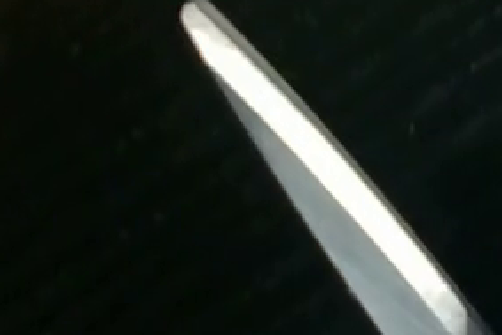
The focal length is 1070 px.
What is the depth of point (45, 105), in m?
0.146
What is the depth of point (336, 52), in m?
0.149
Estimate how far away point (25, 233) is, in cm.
14.8
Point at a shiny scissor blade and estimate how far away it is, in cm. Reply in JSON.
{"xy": [405, 293], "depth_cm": 15.2}
